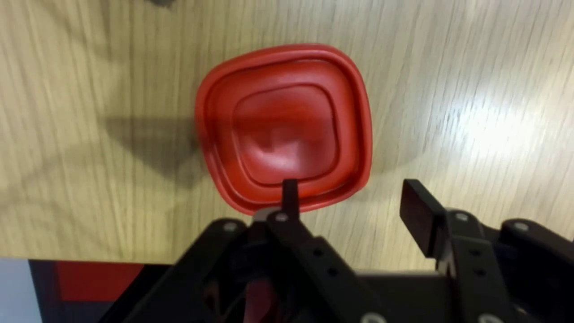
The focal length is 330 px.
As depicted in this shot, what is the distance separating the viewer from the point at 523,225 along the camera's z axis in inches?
4.58

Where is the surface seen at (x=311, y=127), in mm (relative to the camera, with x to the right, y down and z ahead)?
(15, -23, 213)

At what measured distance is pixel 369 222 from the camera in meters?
0.26

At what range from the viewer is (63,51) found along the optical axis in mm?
201

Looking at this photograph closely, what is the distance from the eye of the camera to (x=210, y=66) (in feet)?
0.69

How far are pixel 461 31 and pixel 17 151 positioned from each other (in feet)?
0.99

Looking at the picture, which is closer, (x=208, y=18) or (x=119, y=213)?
(x=208, y=18)

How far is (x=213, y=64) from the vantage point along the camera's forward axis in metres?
0.21

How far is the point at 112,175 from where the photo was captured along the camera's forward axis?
23.2 cm

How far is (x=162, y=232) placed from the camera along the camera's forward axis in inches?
9.85

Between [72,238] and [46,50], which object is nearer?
[46,50]

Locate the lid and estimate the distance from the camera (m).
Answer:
(287, 130), 0.212 m

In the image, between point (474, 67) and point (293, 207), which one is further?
point (474, 67)

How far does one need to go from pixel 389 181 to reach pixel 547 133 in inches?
4.73

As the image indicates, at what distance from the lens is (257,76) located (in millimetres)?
198

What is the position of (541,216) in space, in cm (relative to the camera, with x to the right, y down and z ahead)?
(20.5, 4.4, 26.9)

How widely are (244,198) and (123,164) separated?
0.09 m

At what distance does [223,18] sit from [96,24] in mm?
76
